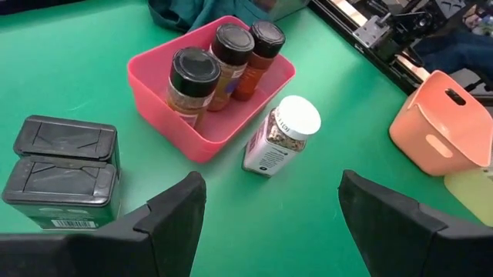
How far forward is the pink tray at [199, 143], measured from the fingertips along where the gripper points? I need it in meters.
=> 0.133m
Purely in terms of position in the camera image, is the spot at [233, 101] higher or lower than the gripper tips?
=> higher
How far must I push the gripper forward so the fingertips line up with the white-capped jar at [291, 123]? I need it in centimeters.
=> 12.6cm
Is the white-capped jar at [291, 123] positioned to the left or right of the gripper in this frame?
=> right
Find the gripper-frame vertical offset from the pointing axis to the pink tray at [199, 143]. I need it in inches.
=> down: 1.2in
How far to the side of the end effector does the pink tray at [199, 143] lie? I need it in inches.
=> left: 2.3in
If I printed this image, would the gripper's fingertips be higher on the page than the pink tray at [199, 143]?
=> no
